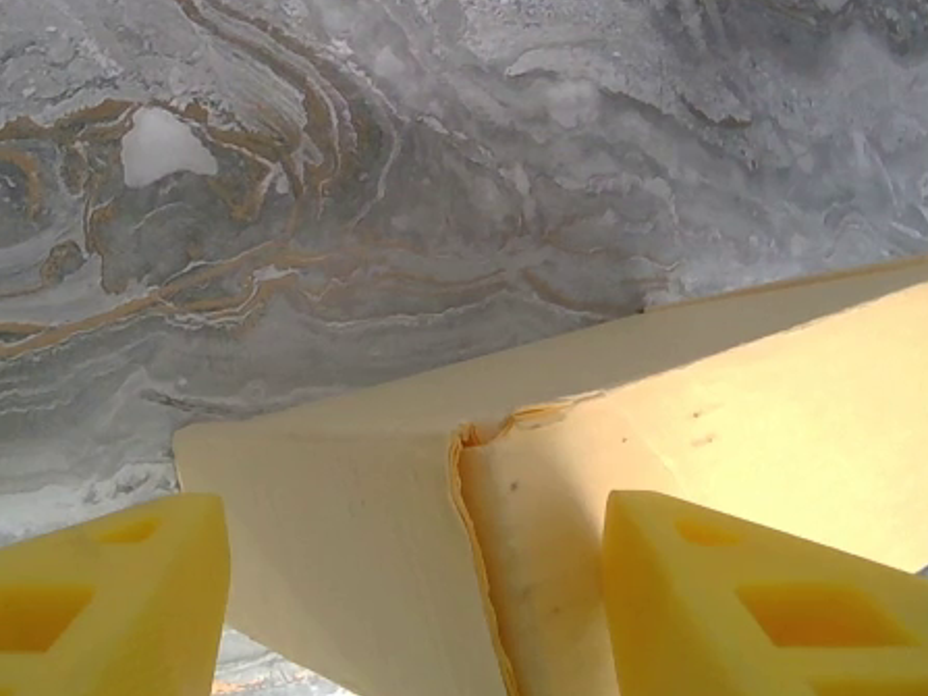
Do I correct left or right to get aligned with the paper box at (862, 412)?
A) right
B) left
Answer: A) right
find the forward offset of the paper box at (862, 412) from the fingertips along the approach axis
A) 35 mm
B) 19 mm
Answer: A) 35 mm
